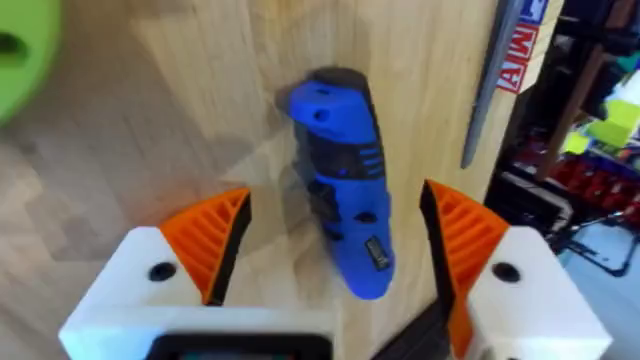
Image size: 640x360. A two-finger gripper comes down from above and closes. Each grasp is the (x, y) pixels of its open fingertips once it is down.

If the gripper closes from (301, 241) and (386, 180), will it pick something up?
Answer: Yes

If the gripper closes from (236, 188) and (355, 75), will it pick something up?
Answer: No

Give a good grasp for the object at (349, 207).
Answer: [[303, 248], [388, 170]]

